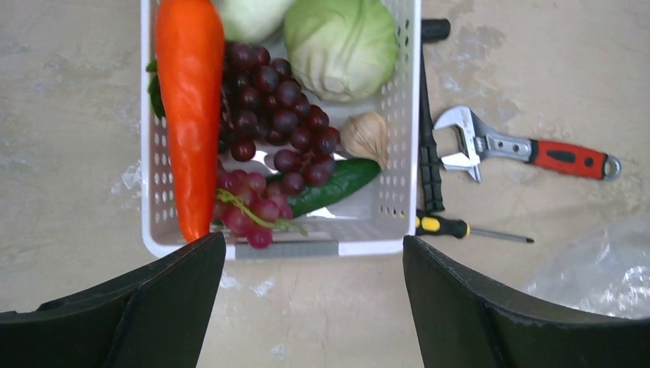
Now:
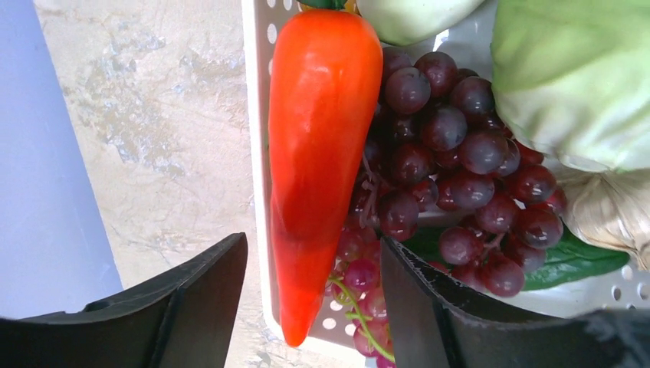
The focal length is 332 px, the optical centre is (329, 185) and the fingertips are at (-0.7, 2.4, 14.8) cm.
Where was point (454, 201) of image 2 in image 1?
[277, 131]
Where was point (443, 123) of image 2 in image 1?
[265, 73]
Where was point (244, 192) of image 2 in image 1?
[106, 178]
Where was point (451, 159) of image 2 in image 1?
[272, 103]
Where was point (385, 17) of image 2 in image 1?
[226, 22]
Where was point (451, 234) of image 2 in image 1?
[279, 152]
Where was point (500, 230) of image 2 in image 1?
[305, 144]
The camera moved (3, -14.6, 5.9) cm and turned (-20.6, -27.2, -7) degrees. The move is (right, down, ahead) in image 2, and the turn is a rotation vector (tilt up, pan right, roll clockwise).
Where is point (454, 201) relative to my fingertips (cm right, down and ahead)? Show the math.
Same point in image 1: (277, 131)
Lens distortion: small
With the camera's turn undone = (277, 131) rotated by (20.6, 27.2, 7) degrees = (462, -11)
Shift in y = -11 - 201 = -212 px
Pixels from centre = -11 - 185 = -196 px
Depth = (focal length * move down - pixels from centre * move ahead) / shift = (332 * (-14.6) - (-196) * 5.9) / (-212) = (-4847.2 - (-1156.4)) / (-212) = -3690.8 / (-212) = 17.4 cm
Right of the camera = (x - centre x) * depth / focal length = (454 - 329) * 17.4 / 332 = 6.6 cm
Down from the camera = (y - centre y) * depth / focal length = (201 - 185) * 17.4 / 332 = 0.8 cm
From the fingertips = (right, down, depth) - fingertips = (6.6, 0.8, 17.4) - (-0.7, 2.4, 14.8) = (7.3, -1.6, 2.6) cm
Between the fingers? no
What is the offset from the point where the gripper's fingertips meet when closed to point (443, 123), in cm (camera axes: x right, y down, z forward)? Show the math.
Same point in image 1: (265, 73)
Lens distortion: small
With the camera's turn undone = (265, 73) rotated by (20.6, 27.2, 7) degrees = (459, -94)
Shift in y = -94 - 123 = -217 px
Pixels from centre = -94 - 185 = -279 px
Depth = (focal length * move down - pixels from centre * move ahead) / shift = (332 * (-14.6) - (-279) * 5.9) / (-217) = (-4847.2 - (-1646.1)) / (-217) = -3201.1 / (-217) = 14.8 cm
Right of the camera = (x - centre x) * depth / focal length = (443 - 329) * 14.8 / 332 = 5.1 cm
Down from the camera = (y - centre y) * depth / focal length = (123 - 185) * 14.8 / 332 = -2.8 cm
From the fingertips = (right, down, depth) - fingertips = (5.1, -2.8, 14.8) - (-0.7, 2.4, 14.8) = (5.8, -5.2, 0.0) cm
Between the fingers? no
